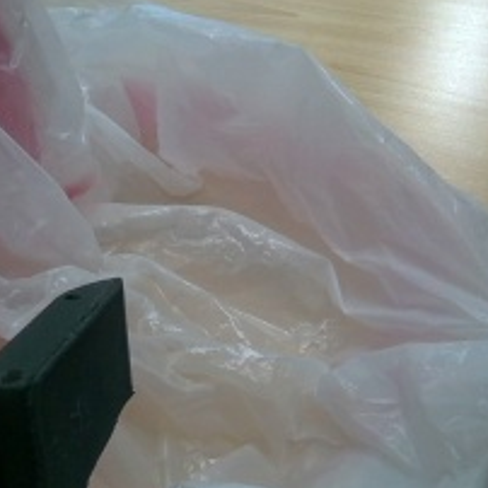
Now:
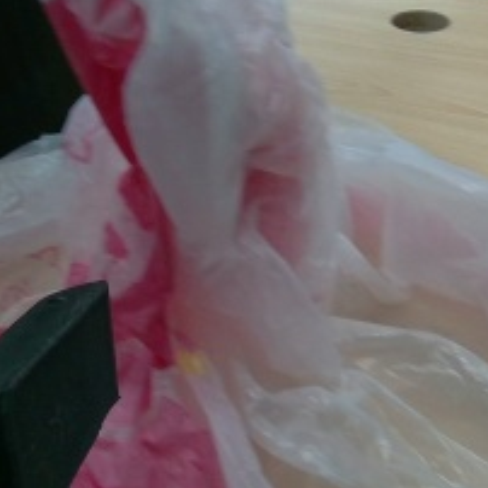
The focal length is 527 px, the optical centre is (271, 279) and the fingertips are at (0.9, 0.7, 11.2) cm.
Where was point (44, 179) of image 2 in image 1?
out of view
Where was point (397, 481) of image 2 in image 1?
[165, 350]
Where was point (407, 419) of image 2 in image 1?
[187, 295]
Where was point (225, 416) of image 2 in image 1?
out of view
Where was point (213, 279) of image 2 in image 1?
out of view
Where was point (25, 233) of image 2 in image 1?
out of view
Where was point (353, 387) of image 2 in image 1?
[126, 270]
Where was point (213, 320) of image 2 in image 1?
out of view
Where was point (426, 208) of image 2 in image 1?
[182, 70]
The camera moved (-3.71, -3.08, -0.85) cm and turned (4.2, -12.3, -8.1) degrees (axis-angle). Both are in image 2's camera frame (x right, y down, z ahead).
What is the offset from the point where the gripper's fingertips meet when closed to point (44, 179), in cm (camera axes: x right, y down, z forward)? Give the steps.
Same point in image 1: out of view, so can't triangulate
Estimated depth ≈ 22.5 cm
Right of the camera = (x − centre x) × depth ÷ focal length = (44 − 271) × 22.5 ÷ 527 = -9.7 cm
Down from the camera = (y − centre y) × depth ÷ focal length = (179 − 279) × 22.5 ÷ 527 = -4.3 cm
From the fingertips = (right, down, depth) − fingertips = (-9.7, -4.3, 22.5) − (0.9, 0.7, 11.2) = (-10.6, -5.0, 11.3) cm
Between the fingers? no
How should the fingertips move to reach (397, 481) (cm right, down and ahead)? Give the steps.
Same point in image 1: (165, 350)
Lens distortion: small
Without the rotation = (165, 350) rotated by (-4.2, 12.3, 8.1) degrees = (267, 380)
Shift in x = 267 − 397 = -130 px
Pixels from centre = 267 − 271 = -4 px
Depth = (focal length × move right − pixels from centre × move ahead) ÷ shift = (527 × (-3.71) − (-4) × (-0.85)) ÷ (-130) = (-1955.17 − 3.4) ÷ (-130) = -1958.57 ÷ (-130) = 15.1 cm
Right of the camera = (x − centre x) × depth ÷ focal length = (397 − 271) × 15.1 ÷ 527 = 3.6 cm
Down from the camera = (y − centre y) × depth ÷ focal length = (481 − 279) × 15.1 ÷ 527 = 5.8 cm
From the fingertips = (right, down, depth) − fingertips = (3.6, 5.8, 15.1) − (0.9, 0.7, 11.2) = (2.7, 5.1, 3.9) cm
Between the fingers? no
